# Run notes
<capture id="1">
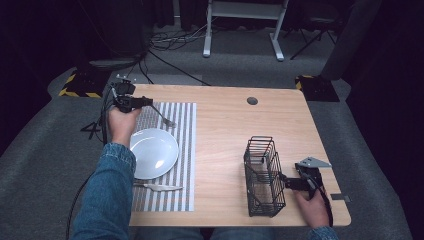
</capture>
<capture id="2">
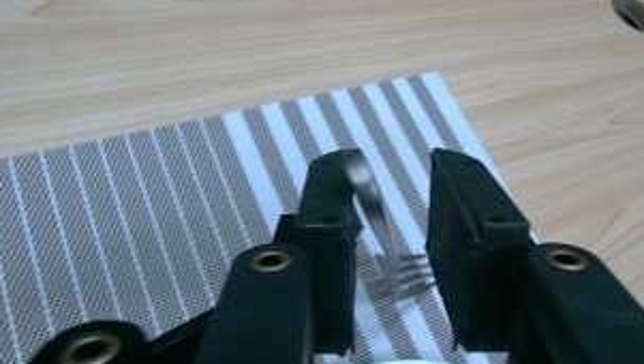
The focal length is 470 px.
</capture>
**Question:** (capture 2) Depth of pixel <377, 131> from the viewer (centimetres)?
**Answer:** 28.5 centimeters.

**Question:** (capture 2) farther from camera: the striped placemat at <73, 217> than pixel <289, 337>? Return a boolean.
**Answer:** True

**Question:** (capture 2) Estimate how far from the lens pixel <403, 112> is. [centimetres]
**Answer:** 29.7 centimeters.

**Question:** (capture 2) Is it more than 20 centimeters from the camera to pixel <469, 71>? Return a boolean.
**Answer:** True

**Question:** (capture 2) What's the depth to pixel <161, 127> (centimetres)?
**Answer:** 25.8 centimeters.

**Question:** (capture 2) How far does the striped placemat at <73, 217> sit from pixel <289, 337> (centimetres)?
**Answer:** 20.0 centimeters.

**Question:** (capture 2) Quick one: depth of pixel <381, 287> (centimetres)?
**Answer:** 23.7 centimeters.

